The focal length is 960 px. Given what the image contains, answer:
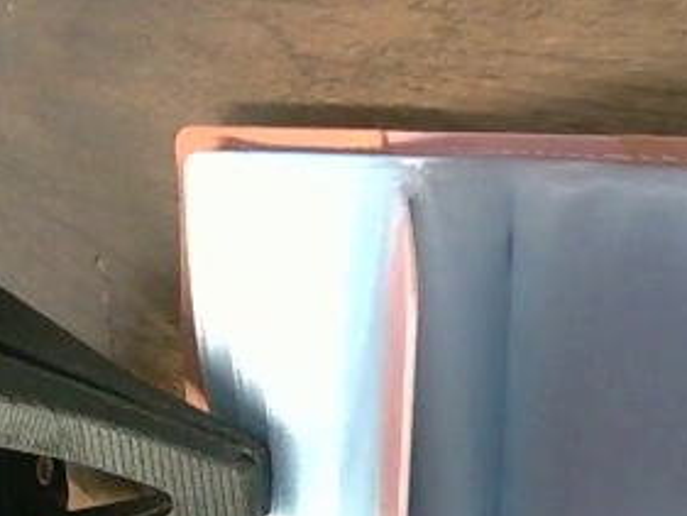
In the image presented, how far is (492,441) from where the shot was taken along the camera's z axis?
0.126 m

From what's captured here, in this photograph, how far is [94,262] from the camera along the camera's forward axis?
0.807ft

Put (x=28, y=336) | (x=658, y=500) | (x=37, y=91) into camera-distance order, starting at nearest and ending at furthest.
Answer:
(x=658, y=500) < (x=28, y=336) < (x=37, y=91)

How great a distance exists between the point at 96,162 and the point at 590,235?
158mm

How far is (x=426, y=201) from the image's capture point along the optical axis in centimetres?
12.5

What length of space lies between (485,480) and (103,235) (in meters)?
0.145

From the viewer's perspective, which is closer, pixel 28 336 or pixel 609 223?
pixel 609 223

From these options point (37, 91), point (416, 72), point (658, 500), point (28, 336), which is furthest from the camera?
point (37, 91)

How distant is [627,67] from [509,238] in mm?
29

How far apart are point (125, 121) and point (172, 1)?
32 millimetres

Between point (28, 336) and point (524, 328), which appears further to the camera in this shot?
point (28, 336)

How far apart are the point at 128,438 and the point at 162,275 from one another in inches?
2.37

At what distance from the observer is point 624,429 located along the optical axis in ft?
0.376

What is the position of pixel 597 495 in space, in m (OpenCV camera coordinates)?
(0.032, 0.030, 0.117)

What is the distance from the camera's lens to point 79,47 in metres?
0.250

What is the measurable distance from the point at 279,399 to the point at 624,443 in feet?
0.233

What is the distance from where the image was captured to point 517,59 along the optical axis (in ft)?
0.470

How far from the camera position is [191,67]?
0.210 metres

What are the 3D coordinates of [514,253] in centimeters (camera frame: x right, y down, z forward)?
(2.3, -0.1, 12.6)

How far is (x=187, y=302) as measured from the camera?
0.210 m

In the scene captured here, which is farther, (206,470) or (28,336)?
(28,336)

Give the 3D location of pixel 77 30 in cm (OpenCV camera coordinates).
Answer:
(-6.9, -5.9, 25.1)

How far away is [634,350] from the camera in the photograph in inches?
4.46
